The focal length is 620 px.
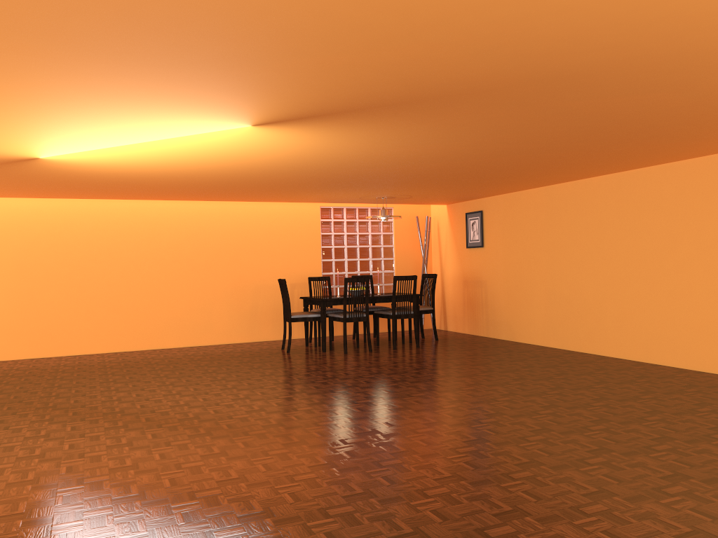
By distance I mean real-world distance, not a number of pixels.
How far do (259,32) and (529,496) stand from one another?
1.99 m

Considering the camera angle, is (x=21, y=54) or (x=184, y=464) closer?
(x=21, y=54)

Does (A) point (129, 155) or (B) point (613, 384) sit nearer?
(A) point (129, 155)

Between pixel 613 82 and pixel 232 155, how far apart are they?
2.54m

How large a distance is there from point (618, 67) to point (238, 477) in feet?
7.82

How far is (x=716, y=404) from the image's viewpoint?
386 cm

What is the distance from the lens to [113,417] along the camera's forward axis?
3.96 meters

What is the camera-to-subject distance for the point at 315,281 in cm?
761

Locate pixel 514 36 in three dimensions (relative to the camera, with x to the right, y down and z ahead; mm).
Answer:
(546, -818, 2187)

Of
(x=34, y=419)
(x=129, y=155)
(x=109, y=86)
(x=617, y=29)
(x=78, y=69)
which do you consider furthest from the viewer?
(x=129, y=155)

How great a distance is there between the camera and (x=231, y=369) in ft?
18.7

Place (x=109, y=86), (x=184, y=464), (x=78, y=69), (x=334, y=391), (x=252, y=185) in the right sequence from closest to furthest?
(x=78, y=69) → (x=109, y=86) → (x=184, y=464) → (x=334, y=391) → (x=252, y=185)

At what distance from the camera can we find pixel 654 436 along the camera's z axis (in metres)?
3.20

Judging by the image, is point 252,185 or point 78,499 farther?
point 252,185

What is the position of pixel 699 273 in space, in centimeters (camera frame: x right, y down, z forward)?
(273, 4, 498)

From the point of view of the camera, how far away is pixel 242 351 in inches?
273

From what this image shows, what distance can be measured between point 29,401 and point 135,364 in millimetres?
1670

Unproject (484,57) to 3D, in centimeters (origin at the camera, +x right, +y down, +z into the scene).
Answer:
(48, -82, 240)

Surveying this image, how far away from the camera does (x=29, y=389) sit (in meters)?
4.97

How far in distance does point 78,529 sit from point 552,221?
5.45 meters

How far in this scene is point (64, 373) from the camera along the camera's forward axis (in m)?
5.77

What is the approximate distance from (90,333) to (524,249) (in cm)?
499

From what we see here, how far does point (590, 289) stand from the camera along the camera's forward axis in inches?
239
